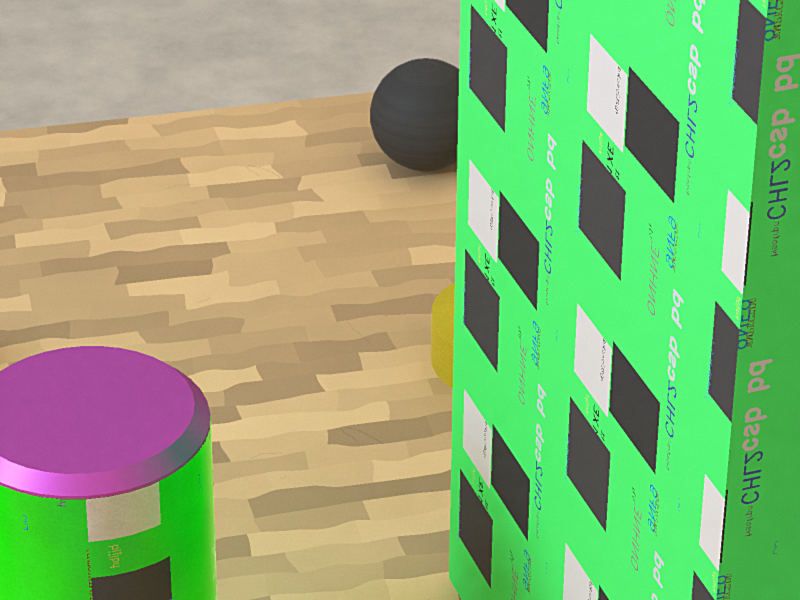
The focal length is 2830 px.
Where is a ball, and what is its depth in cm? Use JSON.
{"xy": [418, 114], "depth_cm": 105.5}
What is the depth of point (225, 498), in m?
0.908
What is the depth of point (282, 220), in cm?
105.2
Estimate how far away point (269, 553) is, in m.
0.884
